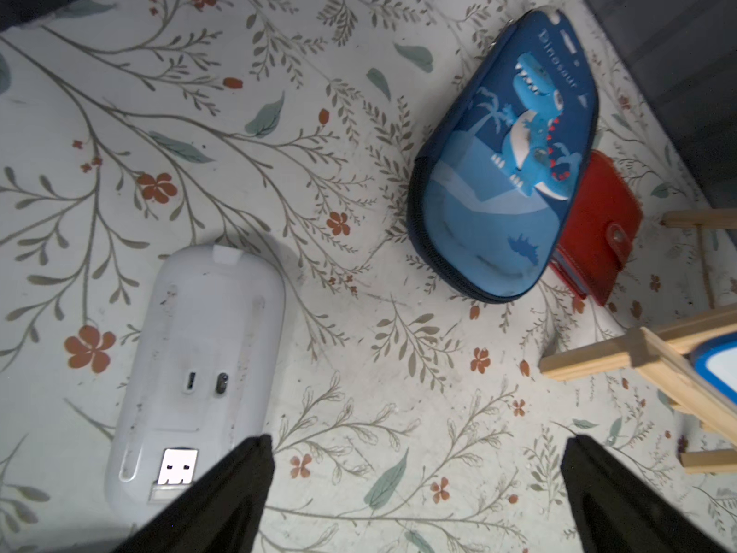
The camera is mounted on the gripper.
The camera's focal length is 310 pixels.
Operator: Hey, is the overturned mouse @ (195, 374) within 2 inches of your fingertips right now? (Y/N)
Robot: N.
